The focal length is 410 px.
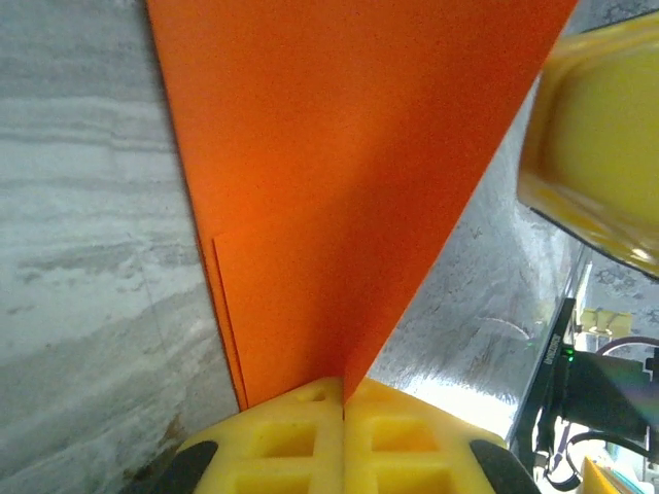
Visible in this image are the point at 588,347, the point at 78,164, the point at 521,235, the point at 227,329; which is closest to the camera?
the point at 78,164

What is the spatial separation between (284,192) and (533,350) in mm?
293

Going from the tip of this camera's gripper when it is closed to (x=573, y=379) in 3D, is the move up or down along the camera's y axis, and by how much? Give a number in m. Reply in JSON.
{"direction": "down", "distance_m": 0.074}

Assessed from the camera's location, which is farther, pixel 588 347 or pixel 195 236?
pixel 588 347

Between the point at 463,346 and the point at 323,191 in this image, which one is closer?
the point at 323,191

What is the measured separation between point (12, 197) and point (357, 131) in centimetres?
5.9

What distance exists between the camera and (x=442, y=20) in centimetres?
8.2

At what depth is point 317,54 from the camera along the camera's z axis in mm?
76

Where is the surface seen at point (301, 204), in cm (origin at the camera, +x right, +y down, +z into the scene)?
(-0.7, -0.9, 8.1)

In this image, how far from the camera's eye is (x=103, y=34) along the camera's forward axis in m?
0.06

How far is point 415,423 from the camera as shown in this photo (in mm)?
70

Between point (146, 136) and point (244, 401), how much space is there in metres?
0.05

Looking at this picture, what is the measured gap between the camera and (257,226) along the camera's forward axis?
2.97 inches

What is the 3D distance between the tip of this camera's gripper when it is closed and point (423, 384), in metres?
0.07

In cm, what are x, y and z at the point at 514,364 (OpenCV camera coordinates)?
(11.5, 7.5, 25.8)

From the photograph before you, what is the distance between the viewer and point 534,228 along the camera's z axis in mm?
278

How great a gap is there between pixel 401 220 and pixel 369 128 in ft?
0.07

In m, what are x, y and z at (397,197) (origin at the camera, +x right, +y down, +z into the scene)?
(0.014, -0.011, 0.089)

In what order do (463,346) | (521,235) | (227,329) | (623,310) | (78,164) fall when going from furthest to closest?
(623,310)
(521,235)
(463,346)
(227,329)
(78,164)

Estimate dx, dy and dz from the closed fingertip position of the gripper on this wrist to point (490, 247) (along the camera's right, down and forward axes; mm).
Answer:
(77, -35, 109)

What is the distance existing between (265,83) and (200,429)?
2.50 inches

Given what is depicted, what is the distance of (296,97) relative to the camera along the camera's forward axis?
0.08 meters

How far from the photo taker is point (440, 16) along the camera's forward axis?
0.08 m

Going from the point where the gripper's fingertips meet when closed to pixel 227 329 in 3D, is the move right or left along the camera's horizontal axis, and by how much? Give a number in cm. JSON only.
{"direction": "left", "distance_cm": 2.1}

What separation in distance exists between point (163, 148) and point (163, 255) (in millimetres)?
17

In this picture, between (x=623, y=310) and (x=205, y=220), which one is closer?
(x=205, y=220)

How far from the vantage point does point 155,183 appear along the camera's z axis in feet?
0.21
